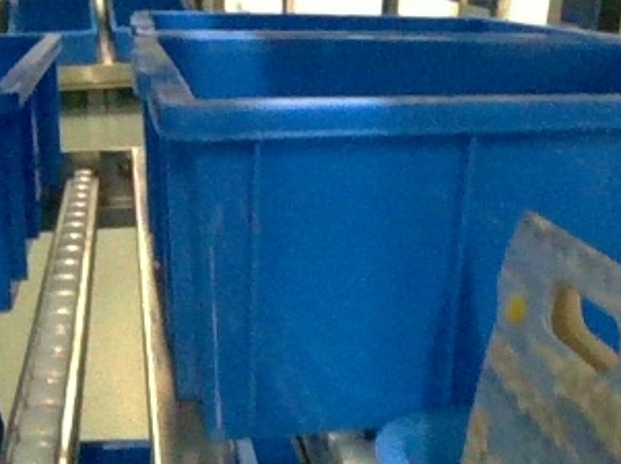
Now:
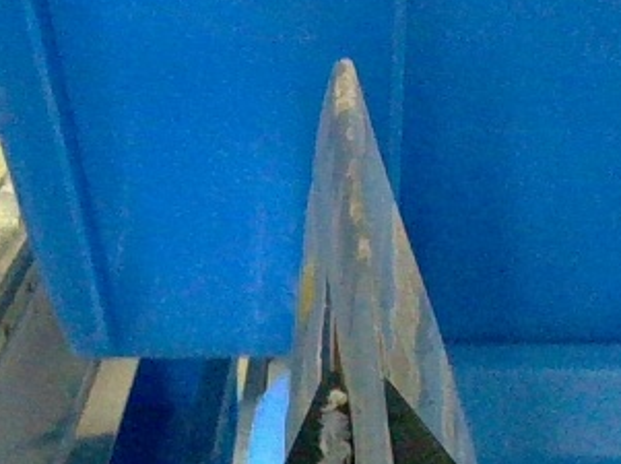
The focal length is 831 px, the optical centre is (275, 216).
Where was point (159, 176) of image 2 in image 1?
[304, 292]
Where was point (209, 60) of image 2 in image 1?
[350, 213]
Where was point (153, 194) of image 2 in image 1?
[297, 306]
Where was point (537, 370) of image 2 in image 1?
hidden
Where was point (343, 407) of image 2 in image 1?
on the gripper
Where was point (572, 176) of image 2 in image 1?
hidden
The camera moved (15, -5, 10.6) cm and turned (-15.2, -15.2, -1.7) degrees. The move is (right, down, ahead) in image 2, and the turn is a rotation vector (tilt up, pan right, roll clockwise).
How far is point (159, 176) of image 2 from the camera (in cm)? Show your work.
In image 1: (304, 292)
Lens distortion: small
Without the rotation = (304, 292) rotated by (15.2, 15.2, 1.7) degrees = (536, 71)
Disparity in x = 536 − 159 = 377 px
Pixels from centre = 536 − 275 = 261 px
Depth = (focal length × move right − pixels from centre × move ahead) ÷ disparity = (831 × 15 − 261 × 10.6) ÷ 377 = (12465 − 2766.6) ÷ 377 = 9698.4 ÷ 377 = 25.7 cm
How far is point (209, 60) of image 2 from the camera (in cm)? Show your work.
In image 1: (350, 213)
Lens distortion: small
Without the rotation = (350, 213) rotated by (15.2, 15.2, 1.7) degrees = (596, -16)
Disparity in x = 596 − 209 = 387 px
Pixels from centre = 596 − 275 = 321 px
Depth = (focal length × move right − pixels from centre × move ahead) ÷ disparity = (831 × 15 − 321 × 10.6) ÷ 387 = (12465 − 3402.6) ÷ 387 = 9062.4 ÷ 387 = 23.4 cm
